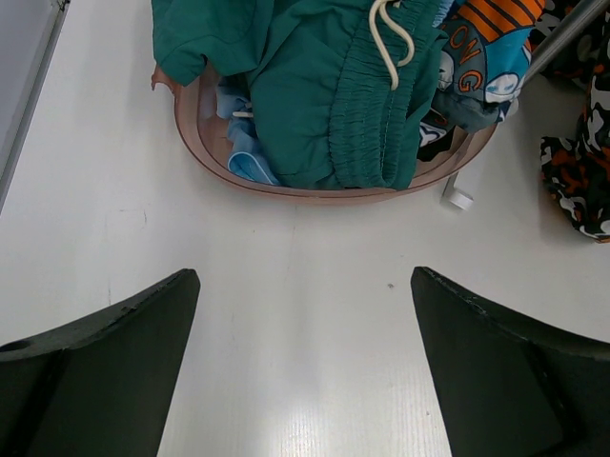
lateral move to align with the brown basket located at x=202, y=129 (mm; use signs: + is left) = +97
